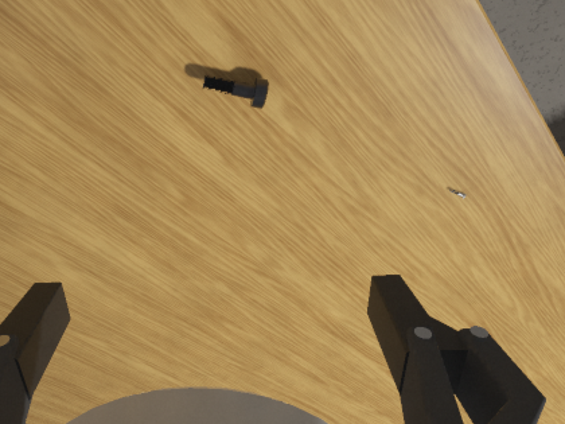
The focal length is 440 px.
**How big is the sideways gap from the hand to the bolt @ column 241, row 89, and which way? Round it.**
1cm to the right.

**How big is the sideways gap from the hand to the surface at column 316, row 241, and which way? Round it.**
9cm to the right.

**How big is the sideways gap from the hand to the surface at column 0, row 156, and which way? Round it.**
21cm to the left.

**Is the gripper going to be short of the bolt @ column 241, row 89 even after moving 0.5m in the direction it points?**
No.

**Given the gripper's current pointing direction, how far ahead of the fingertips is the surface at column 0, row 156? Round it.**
26cm.

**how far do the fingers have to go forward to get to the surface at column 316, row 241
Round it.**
28cm.

